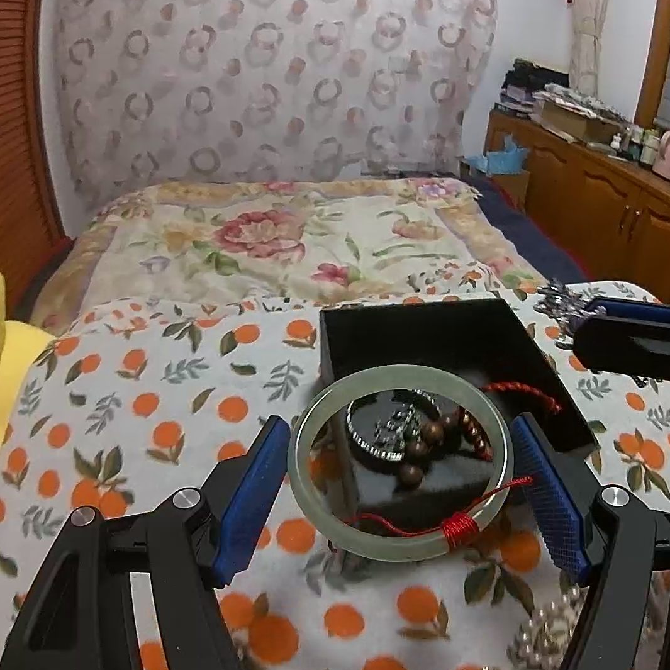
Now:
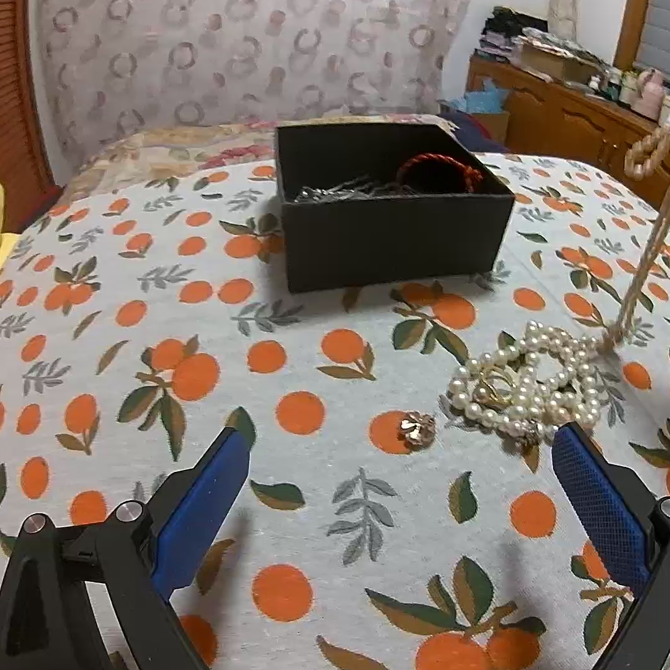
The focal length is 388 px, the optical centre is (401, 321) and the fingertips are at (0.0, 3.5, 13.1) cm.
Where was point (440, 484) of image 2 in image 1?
out of view
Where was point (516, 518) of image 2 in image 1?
out of view
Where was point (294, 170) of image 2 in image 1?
[340, 345]
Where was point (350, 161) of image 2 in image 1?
[404, 345]
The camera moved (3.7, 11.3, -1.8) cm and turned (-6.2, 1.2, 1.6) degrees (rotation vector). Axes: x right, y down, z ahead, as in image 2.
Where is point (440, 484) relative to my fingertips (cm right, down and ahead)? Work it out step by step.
In image 1: out of view, so can't triangulate
Estimated depth ≈ 14.4 cm
Right of the camera ≈ 1.5 cm
Down from the camera ≈ 6.5 cm
Offset = (right, down, depth) - fingertips = (1.5, 6.5, 14.4) - (0.0, 3.5, 13.1) = (1.5, 3.0, 1.3) cm
Is that point where the fingertips would close? no
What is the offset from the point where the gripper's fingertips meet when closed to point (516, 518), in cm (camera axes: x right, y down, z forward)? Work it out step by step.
In image 1: out of view, so can't triangulate
Estimated depth ≈ 13.6 cm
Right of the camera ≈ 4.6 cm
Down from the camera ≈ 7.9 cm
Offset = (right, down, depth) - fingertips = (4.6, 7.9, 13.6) - (0.0, 3.5, 13.1) = (4.6, 4.4, 0.5) cm
Is that point where the fingertips would close? no
